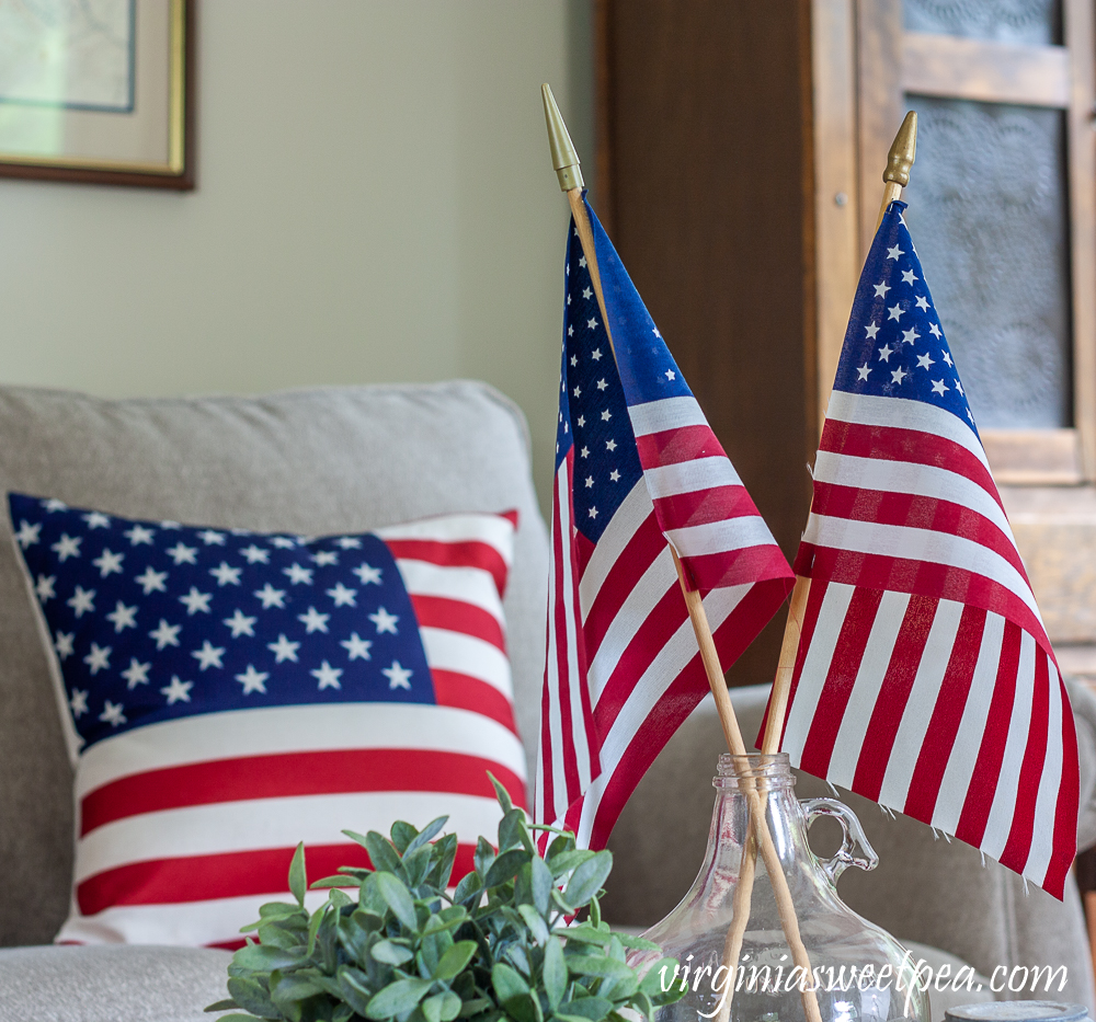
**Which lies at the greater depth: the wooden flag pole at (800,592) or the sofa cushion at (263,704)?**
sofa cushion

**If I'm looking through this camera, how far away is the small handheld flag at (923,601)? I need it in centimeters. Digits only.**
105.9

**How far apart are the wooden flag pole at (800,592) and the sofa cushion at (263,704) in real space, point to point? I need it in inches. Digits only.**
22.0

